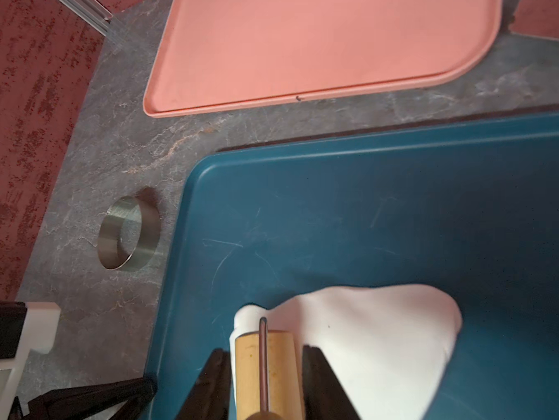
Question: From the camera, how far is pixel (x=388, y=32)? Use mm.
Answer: Estimated at 230 millimetres.

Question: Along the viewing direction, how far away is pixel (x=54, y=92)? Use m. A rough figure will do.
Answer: 0.53 metres or so.

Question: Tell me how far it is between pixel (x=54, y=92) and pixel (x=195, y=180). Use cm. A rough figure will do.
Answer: That's roughly 47 centimetres.

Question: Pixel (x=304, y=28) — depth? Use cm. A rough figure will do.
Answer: Roughly 27 centimetres from the viewpoint.

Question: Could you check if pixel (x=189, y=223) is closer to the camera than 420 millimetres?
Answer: Yes

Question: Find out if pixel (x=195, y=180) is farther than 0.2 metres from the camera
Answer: Yes

